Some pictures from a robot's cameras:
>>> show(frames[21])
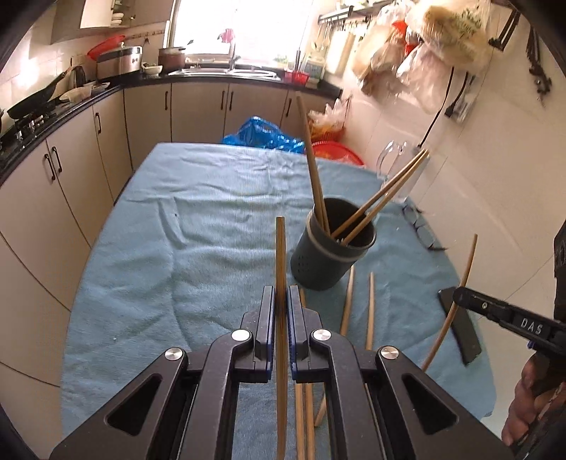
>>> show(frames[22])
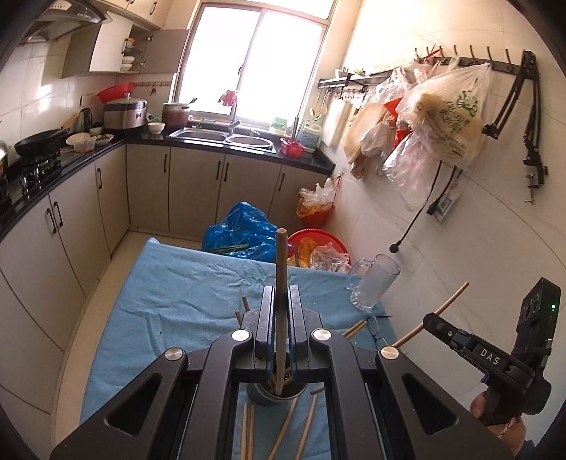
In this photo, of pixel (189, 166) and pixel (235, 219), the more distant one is pixel (189, 166).
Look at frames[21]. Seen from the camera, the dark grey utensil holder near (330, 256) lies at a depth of 0.227 m.
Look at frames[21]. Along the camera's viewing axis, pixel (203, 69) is 1.169 m out.
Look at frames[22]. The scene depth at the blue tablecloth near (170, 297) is 0.423 m.
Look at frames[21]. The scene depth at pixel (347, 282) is 0.305 m.
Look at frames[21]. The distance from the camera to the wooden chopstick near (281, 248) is 0.140 m.
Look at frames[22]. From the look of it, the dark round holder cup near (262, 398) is 0.273 m from the camera.
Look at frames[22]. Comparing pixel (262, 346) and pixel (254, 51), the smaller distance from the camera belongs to pixel (262, 346).
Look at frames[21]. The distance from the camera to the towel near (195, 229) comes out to 0.305 m.
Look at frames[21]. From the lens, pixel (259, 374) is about 0.066 m away.
